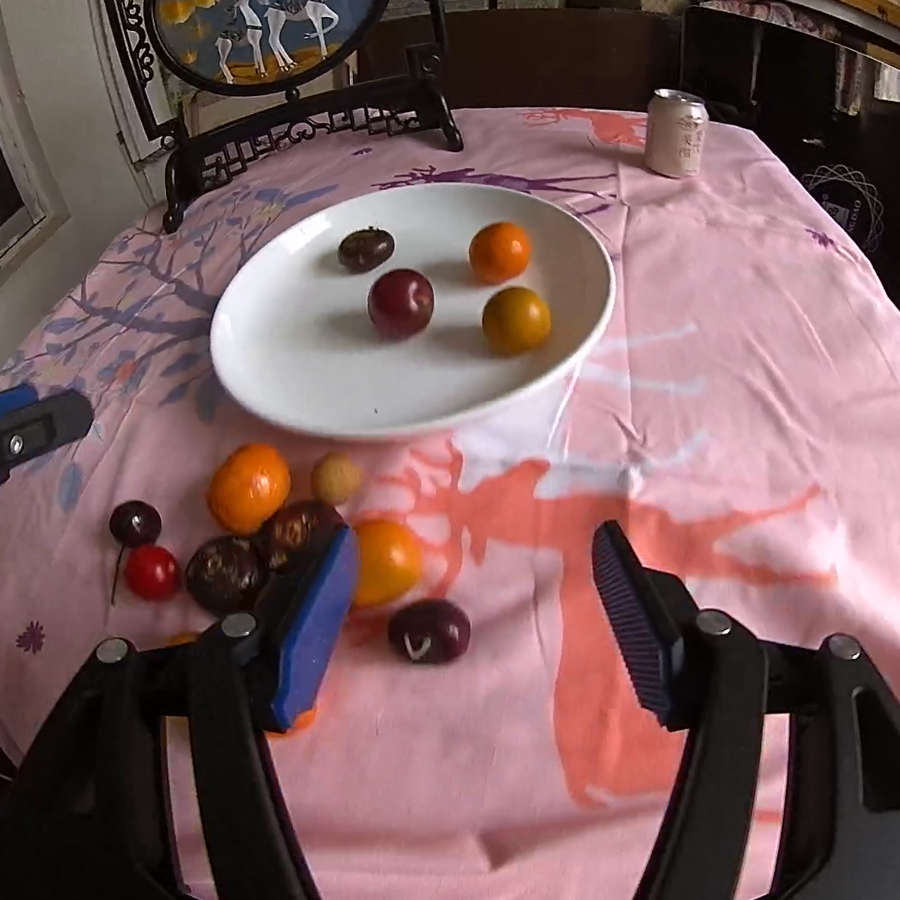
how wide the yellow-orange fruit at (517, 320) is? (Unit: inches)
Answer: 1.5 inches
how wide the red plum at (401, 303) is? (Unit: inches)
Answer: 1.5 inches
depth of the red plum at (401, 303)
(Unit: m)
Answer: 0.259 meters
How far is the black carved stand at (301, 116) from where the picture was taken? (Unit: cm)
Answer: 48.7 centimeters
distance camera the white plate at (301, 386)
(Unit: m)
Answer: 0.263 meters
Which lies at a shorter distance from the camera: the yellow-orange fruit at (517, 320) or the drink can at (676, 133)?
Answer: The yellow-orange fruit
